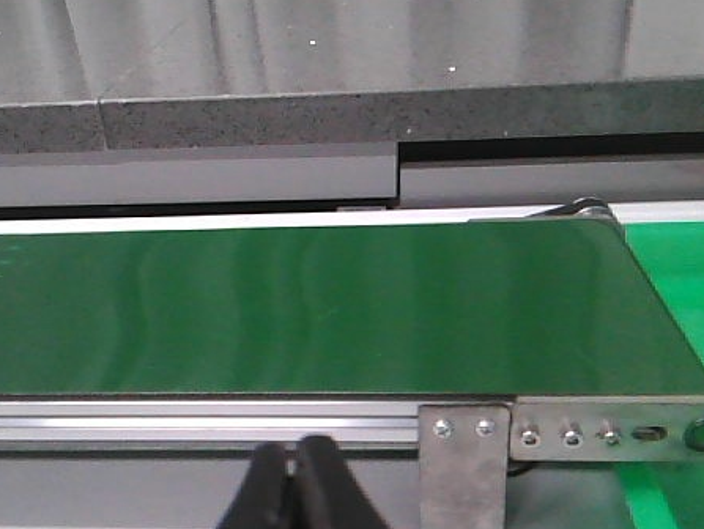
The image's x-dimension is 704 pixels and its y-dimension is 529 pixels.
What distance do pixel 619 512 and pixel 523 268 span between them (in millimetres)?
116

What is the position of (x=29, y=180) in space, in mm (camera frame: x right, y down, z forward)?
(-255, -67, 599)

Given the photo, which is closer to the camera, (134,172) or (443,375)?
(443,375)

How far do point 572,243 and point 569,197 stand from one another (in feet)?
0.72

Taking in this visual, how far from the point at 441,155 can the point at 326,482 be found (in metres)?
0.53

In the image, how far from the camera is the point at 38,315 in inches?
13.88

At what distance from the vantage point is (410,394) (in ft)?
0.97

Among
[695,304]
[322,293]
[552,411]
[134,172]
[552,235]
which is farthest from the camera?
[134,172]

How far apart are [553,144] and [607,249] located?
0.22 meters

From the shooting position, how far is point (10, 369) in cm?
31.4

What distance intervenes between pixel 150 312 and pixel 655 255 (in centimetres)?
31.3

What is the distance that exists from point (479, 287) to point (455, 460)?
0.09 meters

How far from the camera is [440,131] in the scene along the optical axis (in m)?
0.57

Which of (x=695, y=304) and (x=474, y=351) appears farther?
(x=695, y=304)

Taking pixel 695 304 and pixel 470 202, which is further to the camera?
pixel 470 202

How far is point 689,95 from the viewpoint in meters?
0.56

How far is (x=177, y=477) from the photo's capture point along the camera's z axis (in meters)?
0.36

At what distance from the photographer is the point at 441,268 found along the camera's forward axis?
0.38 meters

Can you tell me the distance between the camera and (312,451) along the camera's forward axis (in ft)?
0.35

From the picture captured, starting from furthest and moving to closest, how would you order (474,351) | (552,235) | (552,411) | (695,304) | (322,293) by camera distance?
(695,304), (552,235), (322,293), (474,351), (552,411)

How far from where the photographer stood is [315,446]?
109 millimetres

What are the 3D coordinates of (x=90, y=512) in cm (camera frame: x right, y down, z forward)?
(-11.7, 11.1, 33.7)

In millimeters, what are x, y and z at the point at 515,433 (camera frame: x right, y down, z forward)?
(61, 63, 294)
